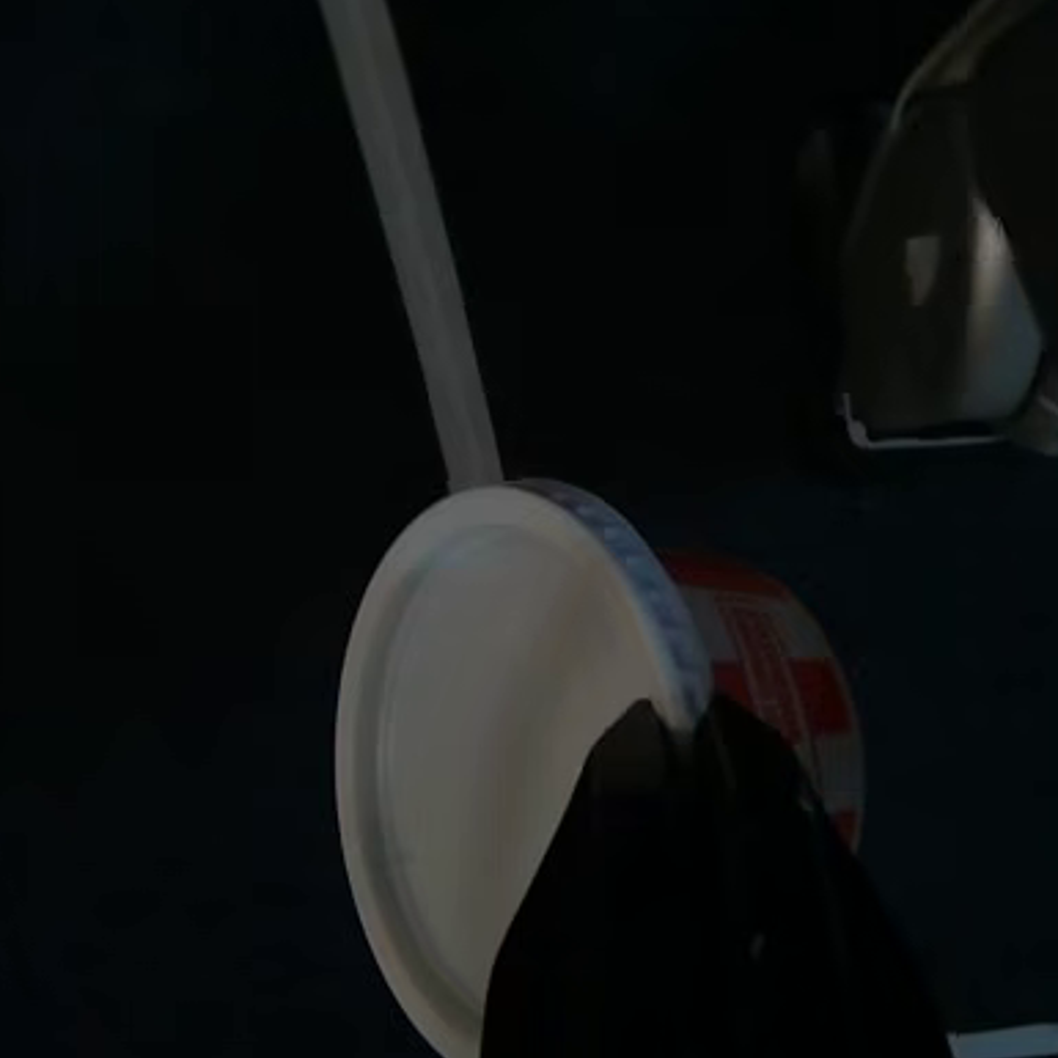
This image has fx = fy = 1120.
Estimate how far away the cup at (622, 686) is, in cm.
16.9
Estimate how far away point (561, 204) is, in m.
0.46
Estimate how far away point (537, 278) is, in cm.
46.9
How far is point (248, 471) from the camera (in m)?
0.51
